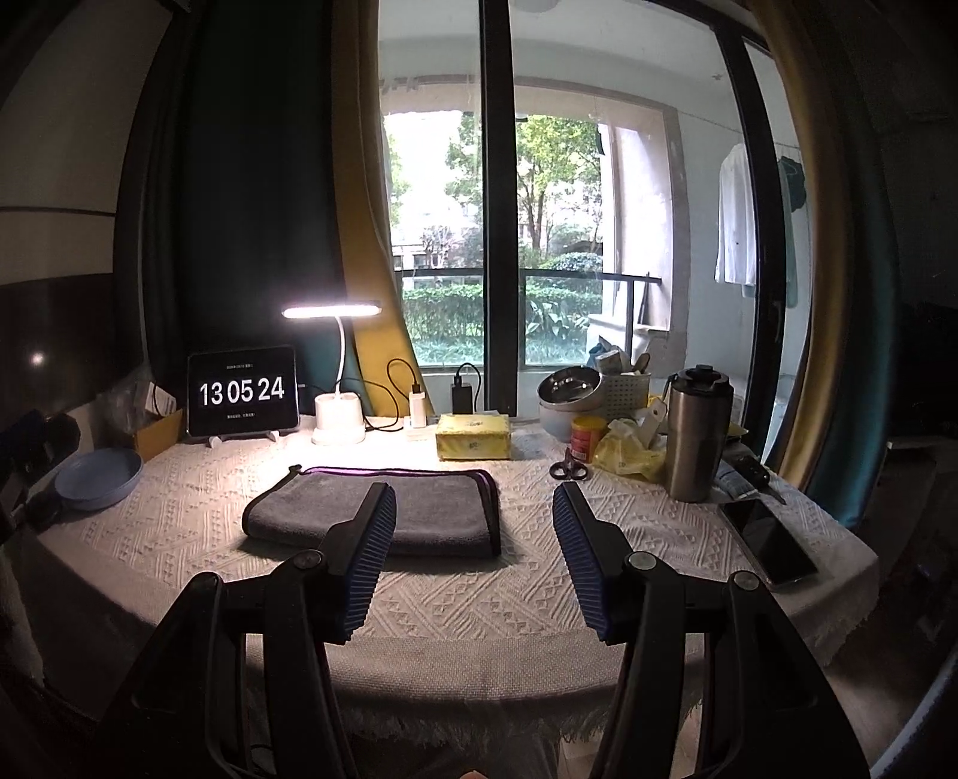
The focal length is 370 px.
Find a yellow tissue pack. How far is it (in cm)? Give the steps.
Position in the image: (464, 436)
Edges: (435, 437), (510, 437)
Size in pixels = 510 - 435 = 75 px
Real size: about 11.9 cm
Depth = focal length * real size / size in pixels = 370 * 11.9 / 75 = 58.7 cm
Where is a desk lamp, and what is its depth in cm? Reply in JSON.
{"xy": [340, 423], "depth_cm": 68.1}
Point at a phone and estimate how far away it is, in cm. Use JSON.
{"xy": [766, 539], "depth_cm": 30.0}
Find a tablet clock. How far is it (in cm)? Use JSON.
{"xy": [240, 390], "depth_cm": 64.7}
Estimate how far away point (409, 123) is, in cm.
161.4
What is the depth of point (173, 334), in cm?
64.2
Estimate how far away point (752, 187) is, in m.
0.76
